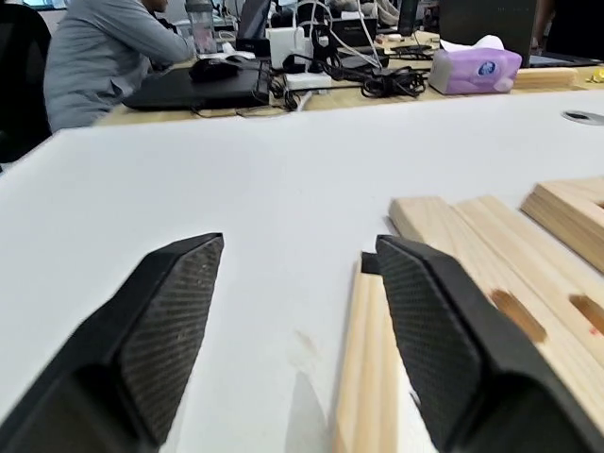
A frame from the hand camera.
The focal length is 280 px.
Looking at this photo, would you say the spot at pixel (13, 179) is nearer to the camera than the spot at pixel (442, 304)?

no

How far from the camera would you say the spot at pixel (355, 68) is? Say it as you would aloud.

six hundred ninety millimetres

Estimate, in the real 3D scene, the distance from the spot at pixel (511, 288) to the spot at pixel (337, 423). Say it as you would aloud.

one hundred fifteen millimetres

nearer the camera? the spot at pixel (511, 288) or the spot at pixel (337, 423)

the spot at pixel (337, 423)

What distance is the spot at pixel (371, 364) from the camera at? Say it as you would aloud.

one hundred forty millimetres

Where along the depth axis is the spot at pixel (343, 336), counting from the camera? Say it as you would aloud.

one hundred fifty-seven millimetres

